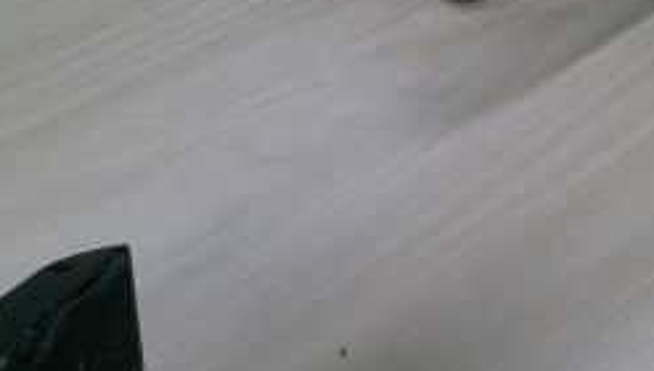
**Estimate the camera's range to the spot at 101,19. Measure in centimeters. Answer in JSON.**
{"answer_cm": 19.8}

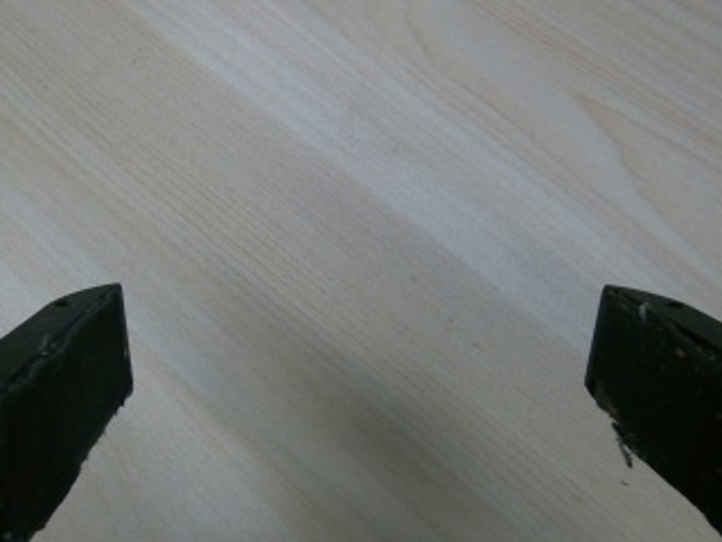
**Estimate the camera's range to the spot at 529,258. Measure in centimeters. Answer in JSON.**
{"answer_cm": 15.7}

